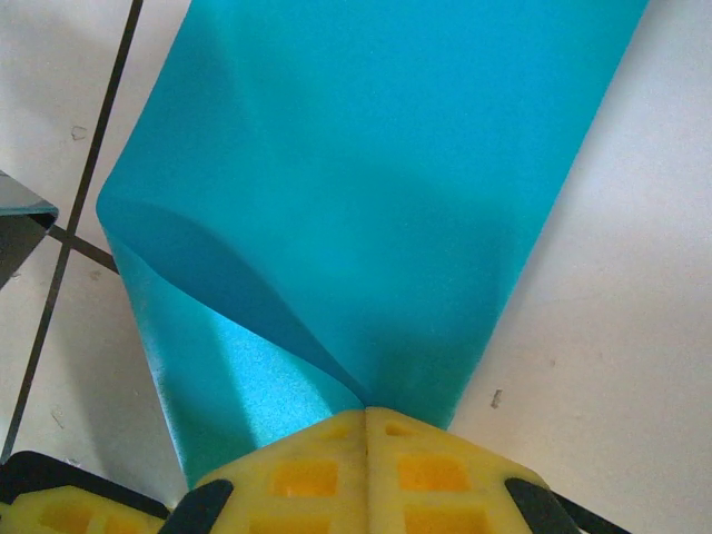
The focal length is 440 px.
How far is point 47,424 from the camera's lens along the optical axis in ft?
0.433

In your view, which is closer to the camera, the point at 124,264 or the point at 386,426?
the point at 386,426

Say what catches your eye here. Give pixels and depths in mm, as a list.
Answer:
- sheet (367, 178): 92 mm

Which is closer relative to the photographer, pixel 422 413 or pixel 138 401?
pixel 422 413

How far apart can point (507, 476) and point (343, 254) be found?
0.052 m

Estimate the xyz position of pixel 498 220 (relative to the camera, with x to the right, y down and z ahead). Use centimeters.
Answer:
(2.7, -1.0, 8.3)

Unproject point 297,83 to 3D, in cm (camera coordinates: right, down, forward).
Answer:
(-1.3, -4.2, 9.7)

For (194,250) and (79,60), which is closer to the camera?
(194,250)

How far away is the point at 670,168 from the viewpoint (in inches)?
2.99

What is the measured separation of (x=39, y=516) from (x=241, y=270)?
64mm

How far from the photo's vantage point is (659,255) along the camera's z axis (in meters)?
0.076

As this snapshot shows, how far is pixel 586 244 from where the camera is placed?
0.264 feet

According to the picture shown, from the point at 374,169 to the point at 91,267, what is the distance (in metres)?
0.090

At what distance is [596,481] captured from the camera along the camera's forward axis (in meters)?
0.080

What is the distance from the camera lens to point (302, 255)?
97mm

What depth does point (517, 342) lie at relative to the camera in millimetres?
85

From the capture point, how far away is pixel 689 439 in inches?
2.94

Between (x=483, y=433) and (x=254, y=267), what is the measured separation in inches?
2.39
